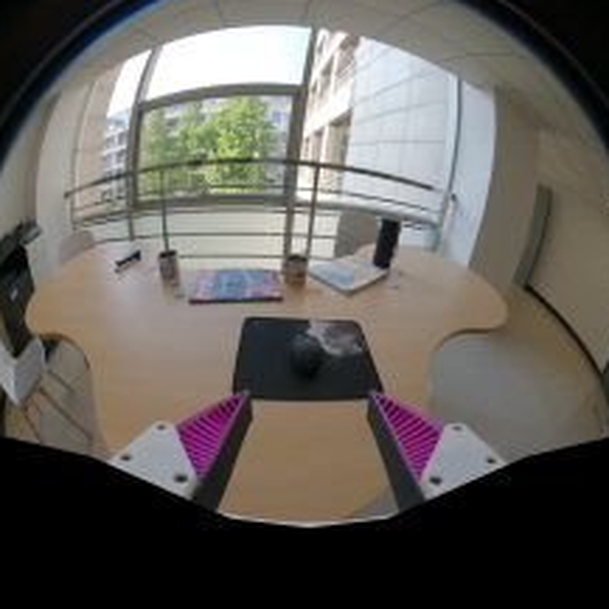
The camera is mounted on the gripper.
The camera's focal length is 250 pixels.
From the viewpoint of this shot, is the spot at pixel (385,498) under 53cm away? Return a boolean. False
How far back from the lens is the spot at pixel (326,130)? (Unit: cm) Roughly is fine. 172cm
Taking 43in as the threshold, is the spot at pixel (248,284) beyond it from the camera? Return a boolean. False
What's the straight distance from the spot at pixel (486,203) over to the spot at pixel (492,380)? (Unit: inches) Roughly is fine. 59in
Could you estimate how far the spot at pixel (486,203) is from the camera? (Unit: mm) 1534mm
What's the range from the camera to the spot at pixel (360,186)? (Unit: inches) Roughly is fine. 76in
